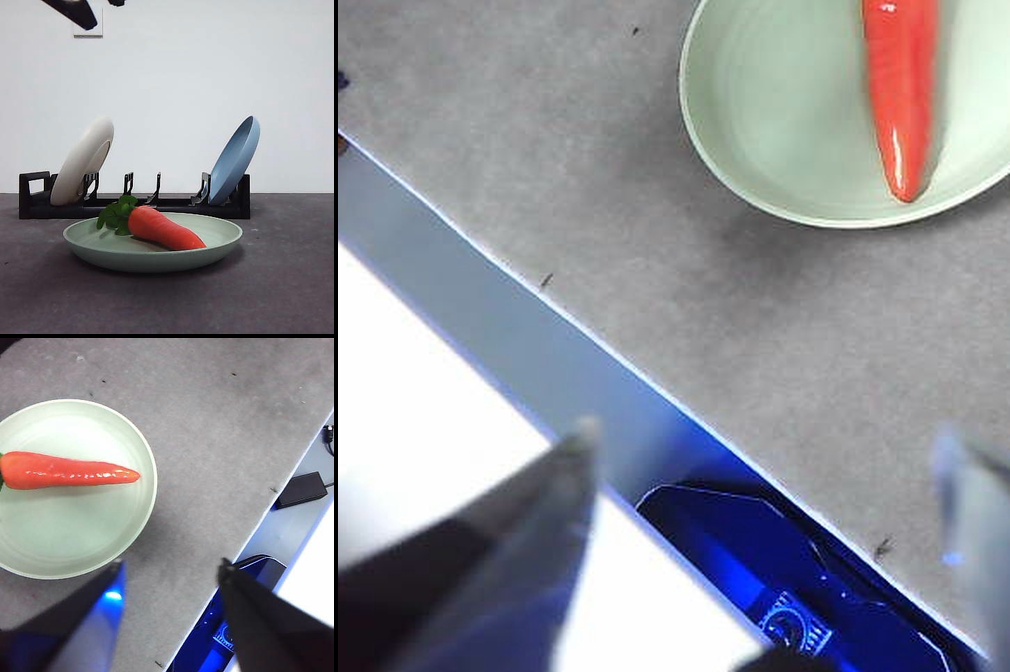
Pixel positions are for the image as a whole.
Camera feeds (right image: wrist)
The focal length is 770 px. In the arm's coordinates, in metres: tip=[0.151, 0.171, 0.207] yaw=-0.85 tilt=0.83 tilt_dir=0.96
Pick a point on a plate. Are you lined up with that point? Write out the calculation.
Plate: at (777, 111)
Spot straight below the gripper: (890, 562)
Offset right in the image ≈ -0.046 m
Offset up in the image ≈ 0.222 m
Image right, in the arm's axes = (cos(yaw), sin(yaw)) = (cos(-0.85), sin(-0.85)) = (0.660, -0.751)
Image up, in the arm's axes = (-sin(yaw), cos(yaw)) = (0.751, 0.660)
Move = offset right × image right + offset up × image up = -0.046 × (0.660, -0.751) + 0.222 × (0.751, 0.660) = (0.136, 0.181) m
New position = tip + move = (0.151, 0.171) + (0.136, 0.181) = (0.287, 0.352) m
Distance to move = √(0.136² + 0.181²) = 0.226 m
Lined up (within 0.02 m)? 0.226 ≥ 0.02, so no
